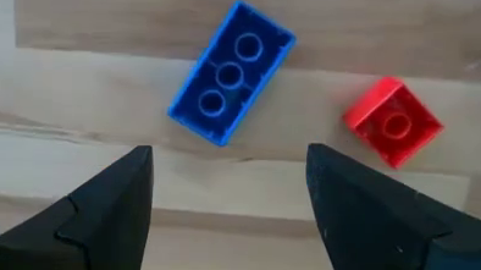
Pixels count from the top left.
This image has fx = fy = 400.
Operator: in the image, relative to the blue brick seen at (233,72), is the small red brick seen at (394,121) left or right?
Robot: right
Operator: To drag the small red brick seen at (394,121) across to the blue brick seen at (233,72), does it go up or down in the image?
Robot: up
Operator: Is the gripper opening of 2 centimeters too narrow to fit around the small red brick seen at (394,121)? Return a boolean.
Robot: True
